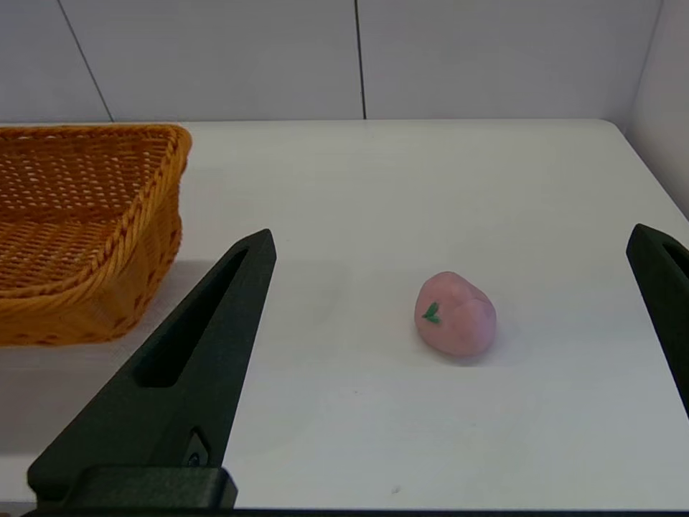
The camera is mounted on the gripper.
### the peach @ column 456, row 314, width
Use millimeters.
66

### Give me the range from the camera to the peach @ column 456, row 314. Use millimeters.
332

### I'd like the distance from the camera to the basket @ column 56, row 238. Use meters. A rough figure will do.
0.44

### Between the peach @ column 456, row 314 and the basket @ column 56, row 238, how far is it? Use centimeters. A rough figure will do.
39

